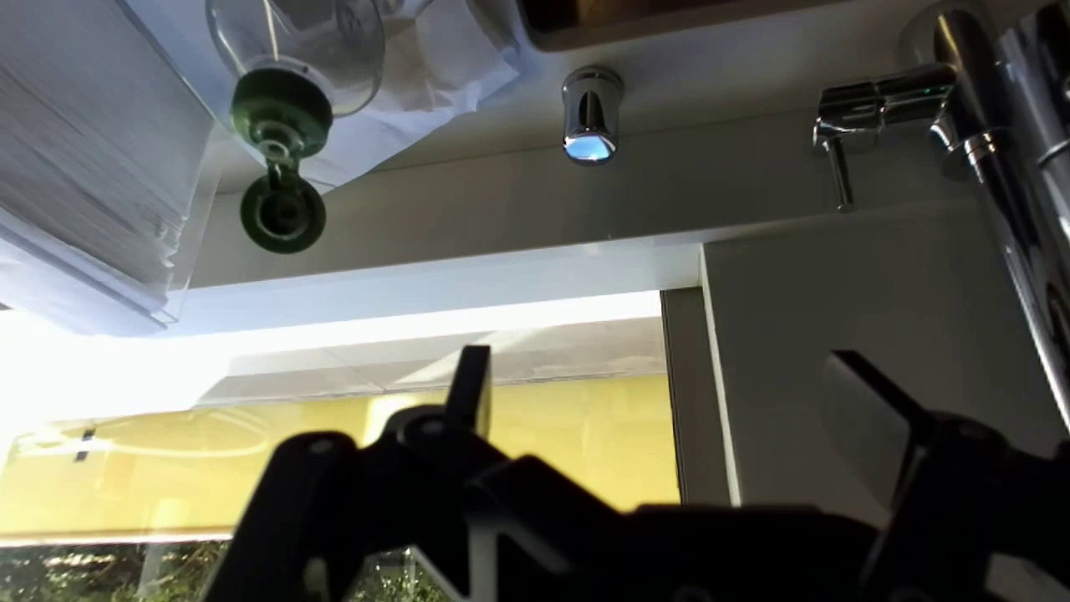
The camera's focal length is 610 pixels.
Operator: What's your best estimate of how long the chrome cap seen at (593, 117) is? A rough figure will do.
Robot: I'd put the chrome cap seen at (593, 117) at 3 inches.
